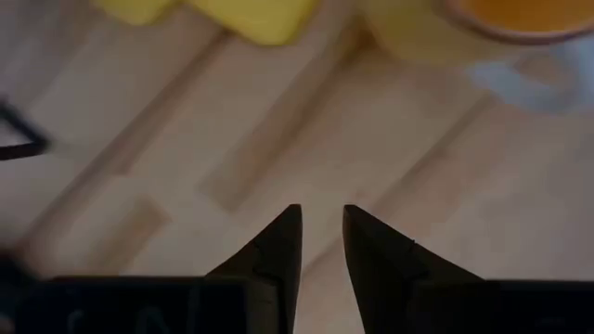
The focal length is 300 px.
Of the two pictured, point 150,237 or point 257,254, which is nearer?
point 257,254

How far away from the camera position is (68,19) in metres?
0.175

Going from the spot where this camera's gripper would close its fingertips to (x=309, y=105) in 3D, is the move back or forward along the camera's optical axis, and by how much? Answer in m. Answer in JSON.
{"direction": "forward", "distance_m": 0.075}

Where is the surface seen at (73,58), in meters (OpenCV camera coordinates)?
(-0.136, -0.067, 0.179)

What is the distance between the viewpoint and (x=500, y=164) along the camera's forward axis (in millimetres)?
191

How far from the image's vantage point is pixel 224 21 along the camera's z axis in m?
0.167

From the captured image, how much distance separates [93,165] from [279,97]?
0.128 meters

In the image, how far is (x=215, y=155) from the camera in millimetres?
190

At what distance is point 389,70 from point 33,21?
0.212m

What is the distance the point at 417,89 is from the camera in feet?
0.598

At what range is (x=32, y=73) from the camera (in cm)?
18.1

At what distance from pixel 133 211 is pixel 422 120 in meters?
0.195

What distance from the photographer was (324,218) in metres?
0.198

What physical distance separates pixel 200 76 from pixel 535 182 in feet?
0.732

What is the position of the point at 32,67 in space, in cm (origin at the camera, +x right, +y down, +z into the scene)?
(-16.1, -6.2, 18.0)

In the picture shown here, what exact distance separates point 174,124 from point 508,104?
8.16 inches

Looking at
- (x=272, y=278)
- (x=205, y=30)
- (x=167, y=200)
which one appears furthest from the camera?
(x=167, y=200)

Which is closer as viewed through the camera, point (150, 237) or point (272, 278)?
point (272, 278)

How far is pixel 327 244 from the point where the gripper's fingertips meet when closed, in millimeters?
97

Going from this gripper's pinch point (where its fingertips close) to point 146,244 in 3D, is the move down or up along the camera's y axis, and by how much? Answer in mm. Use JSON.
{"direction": "down", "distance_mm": 31}

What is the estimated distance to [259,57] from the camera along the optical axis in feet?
0.587

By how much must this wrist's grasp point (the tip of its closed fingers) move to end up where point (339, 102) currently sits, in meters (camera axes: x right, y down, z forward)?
(0.014, -0.061, 0.074)

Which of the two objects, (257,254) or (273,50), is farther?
(273,50)

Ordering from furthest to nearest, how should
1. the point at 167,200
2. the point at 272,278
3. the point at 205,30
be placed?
the point at 167,200 → the point at 205,30 → the point at 272,278

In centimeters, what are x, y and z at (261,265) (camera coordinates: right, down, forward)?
(-0.8, 2.0, 6.3)

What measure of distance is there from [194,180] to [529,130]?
215 mm

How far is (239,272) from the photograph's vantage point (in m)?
0.061
